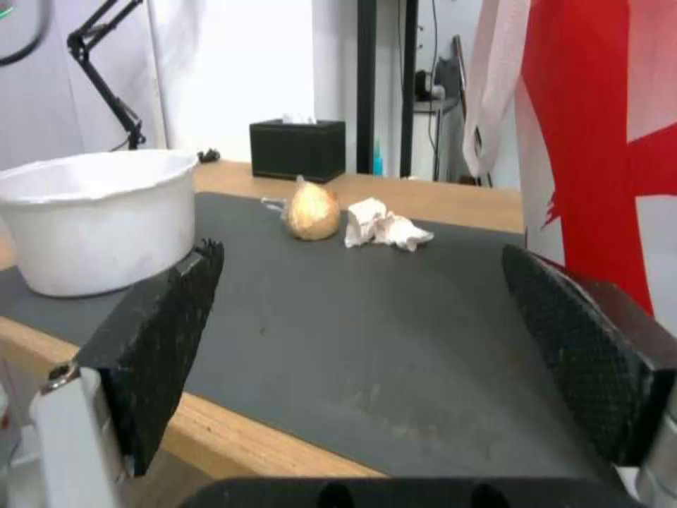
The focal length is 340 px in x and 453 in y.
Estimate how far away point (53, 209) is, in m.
0.33
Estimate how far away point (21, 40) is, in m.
1.02
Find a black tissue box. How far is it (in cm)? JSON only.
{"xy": [296, 148], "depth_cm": 78.0}
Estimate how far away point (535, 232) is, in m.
0.23
